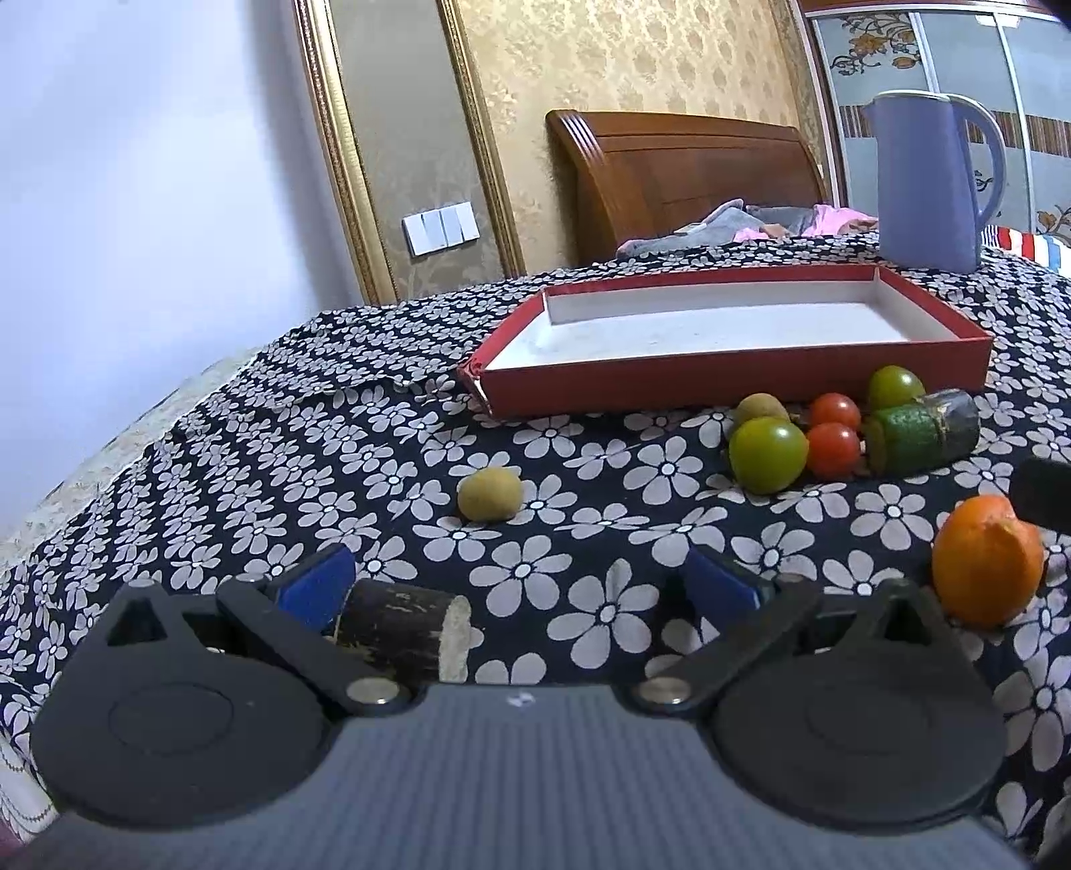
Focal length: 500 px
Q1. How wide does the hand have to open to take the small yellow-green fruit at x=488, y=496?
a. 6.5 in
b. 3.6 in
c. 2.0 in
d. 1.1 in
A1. d.

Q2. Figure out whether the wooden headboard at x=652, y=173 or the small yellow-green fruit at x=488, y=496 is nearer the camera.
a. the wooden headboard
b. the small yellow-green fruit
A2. b.

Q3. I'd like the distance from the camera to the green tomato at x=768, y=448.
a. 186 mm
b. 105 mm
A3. a.

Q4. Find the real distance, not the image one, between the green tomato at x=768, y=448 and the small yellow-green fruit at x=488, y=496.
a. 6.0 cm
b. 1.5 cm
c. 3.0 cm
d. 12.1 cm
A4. d.

